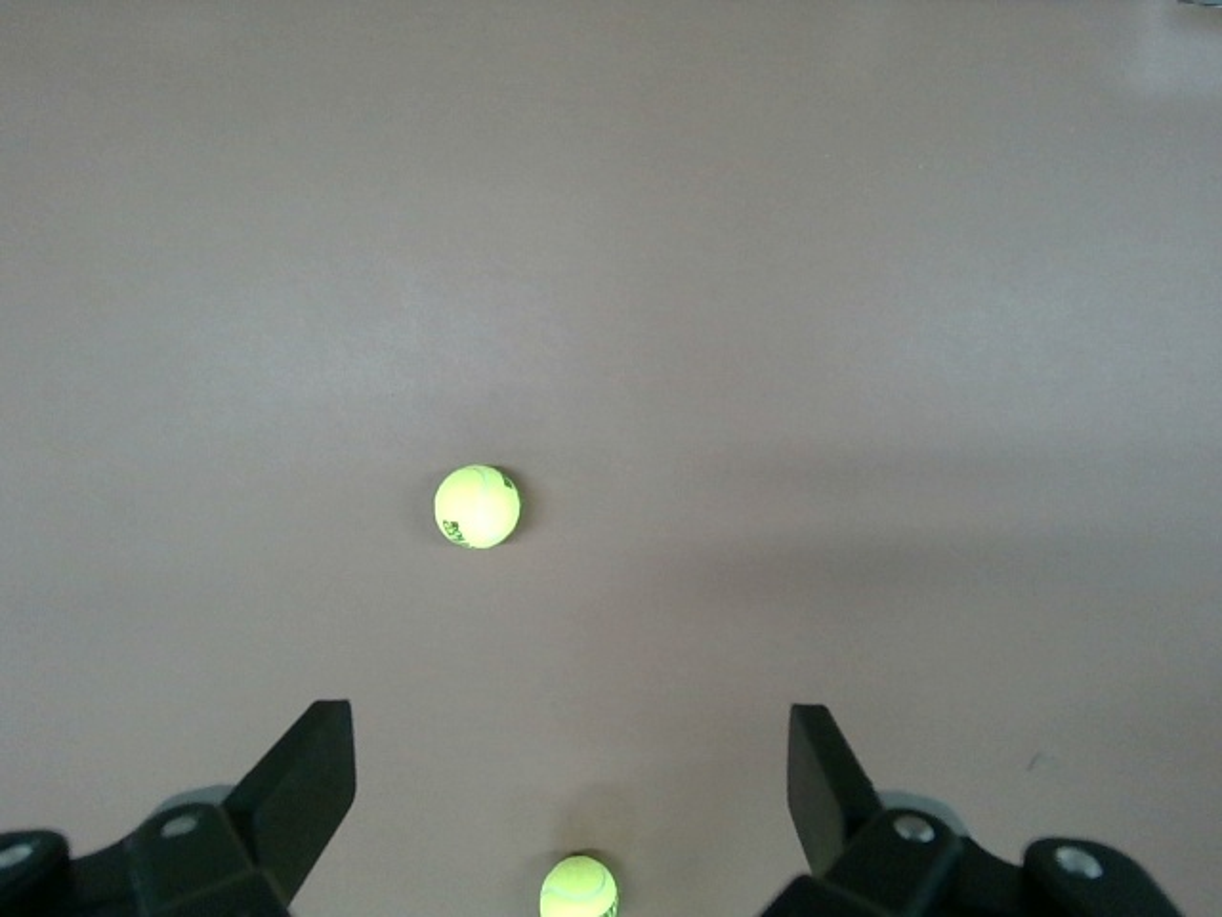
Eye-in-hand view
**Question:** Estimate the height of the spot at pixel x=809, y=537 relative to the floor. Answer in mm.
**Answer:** 0 mm

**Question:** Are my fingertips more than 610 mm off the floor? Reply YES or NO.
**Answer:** NO

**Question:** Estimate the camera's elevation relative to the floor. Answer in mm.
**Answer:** 632 mm

